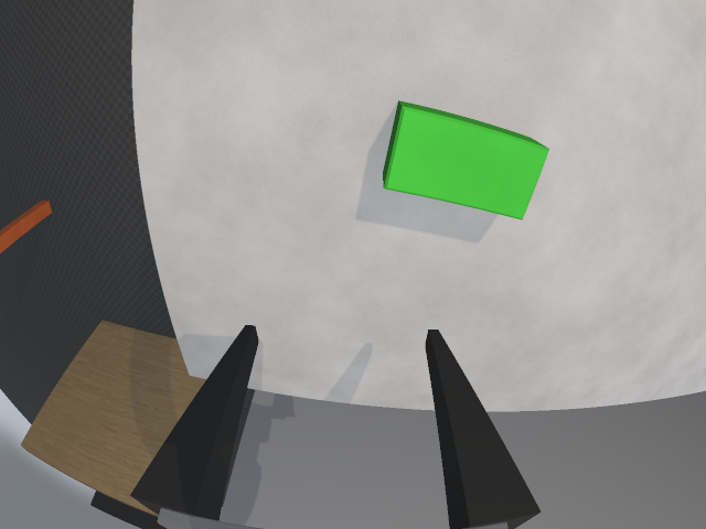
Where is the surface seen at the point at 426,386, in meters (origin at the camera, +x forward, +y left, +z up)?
(0.254, -0.058, -0.096)

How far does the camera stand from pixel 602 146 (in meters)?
0.142

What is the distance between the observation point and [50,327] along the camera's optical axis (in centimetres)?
156.4

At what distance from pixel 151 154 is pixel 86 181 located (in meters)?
1.280

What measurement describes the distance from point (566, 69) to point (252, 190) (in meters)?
0.172

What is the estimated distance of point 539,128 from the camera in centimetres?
14.2

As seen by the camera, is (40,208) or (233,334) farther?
(40,208)

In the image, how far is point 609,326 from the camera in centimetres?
21.3

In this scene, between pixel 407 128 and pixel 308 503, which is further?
pixel 308 503

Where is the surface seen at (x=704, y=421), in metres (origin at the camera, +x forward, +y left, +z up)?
(0.529, -1.015, -0.454)

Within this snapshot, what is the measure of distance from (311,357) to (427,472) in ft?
1.335

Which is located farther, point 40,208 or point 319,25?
point 40,208

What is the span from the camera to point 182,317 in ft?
0.750

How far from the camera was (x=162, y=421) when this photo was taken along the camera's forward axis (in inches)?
42.90

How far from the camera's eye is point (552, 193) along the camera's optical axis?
6.33 inches

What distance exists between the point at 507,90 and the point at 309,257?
13.7 cm

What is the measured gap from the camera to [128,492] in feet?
2.682
